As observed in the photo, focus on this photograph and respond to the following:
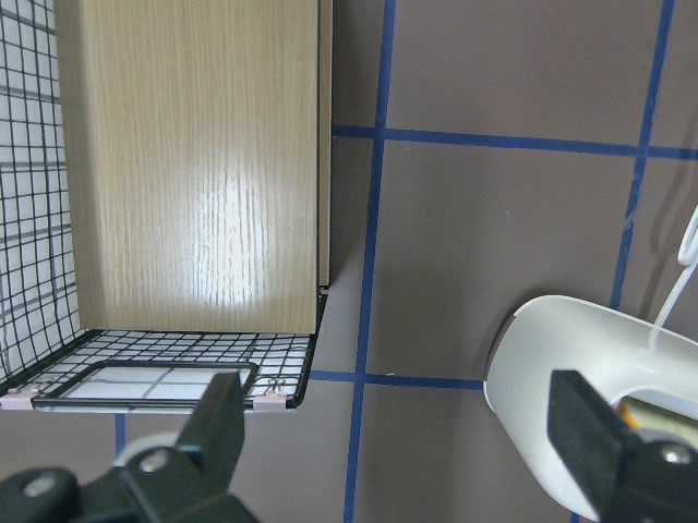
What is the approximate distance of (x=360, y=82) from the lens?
1.507 feet

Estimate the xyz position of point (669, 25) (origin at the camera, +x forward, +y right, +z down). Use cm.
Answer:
(45.5, 28.6, -21.4)

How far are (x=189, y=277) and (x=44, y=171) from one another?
0.16 metres

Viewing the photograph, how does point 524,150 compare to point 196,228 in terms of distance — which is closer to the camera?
point 196,228

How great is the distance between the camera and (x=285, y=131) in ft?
1.27

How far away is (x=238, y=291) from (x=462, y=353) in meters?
0.23

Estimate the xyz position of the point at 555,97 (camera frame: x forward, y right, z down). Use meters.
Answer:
(0.464, 0.186, -0.150)

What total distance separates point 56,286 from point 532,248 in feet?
1.42

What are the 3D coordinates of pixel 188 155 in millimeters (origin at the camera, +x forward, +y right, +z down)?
(384, -126, -80)

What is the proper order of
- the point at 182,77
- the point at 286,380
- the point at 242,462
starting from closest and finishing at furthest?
the point at 286,380 → the point at 182,77 → the point at 242,462

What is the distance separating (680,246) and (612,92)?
0.527 ft

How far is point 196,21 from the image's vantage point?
0.37m

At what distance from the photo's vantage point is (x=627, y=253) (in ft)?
1.58

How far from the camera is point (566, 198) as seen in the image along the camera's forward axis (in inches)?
18.70

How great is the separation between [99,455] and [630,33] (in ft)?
2.13

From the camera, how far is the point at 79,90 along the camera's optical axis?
380mm

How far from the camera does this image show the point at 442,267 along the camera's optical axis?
483 mm

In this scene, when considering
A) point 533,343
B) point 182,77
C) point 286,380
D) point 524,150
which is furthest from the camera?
point 524,150

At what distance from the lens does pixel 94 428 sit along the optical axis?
1.639 feet

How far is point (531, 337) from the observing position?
43.6cm

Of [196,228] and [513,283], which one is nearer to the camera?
[196,228]

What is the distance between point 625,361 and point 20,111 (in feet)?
1.58

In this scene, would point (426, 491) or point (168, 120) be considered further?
point (426, 491)
